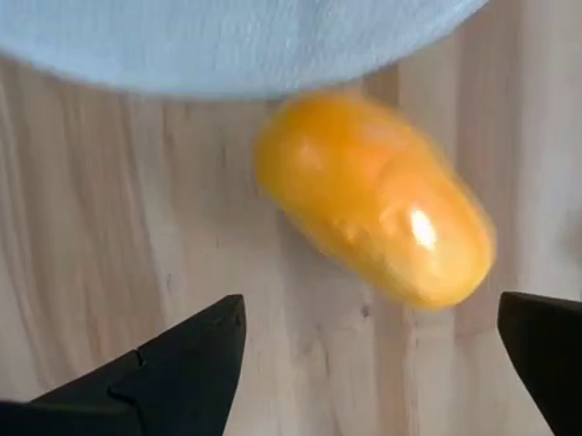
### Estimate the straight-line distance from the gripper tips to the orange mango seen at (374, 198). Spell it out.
five centimetres

